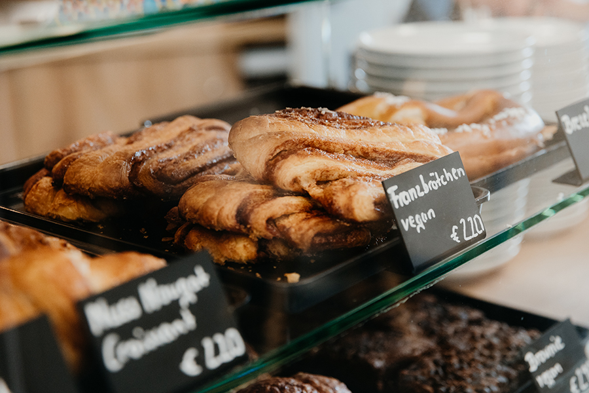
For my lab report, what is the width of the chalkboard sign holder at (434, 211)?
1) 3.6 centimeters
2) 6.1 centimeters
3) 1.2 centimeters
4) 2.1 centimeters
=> 2
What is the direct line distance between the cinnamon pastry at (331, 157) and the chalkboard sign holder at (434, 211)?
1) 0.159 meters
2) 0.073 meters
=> 2
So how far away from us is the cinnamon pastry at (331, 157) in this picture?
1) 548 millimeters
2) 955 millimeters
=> 1
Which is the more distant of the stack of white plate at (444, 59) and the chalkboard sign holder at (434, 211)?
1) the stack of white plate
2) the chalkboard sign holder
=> 1
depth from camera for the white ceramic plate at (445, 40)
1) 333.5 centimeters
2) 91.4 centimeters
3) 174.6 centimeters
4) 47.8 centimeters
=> 2
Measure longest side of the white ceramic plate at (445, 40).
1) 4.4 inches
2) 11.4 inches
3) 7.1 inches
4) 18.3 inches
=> 3
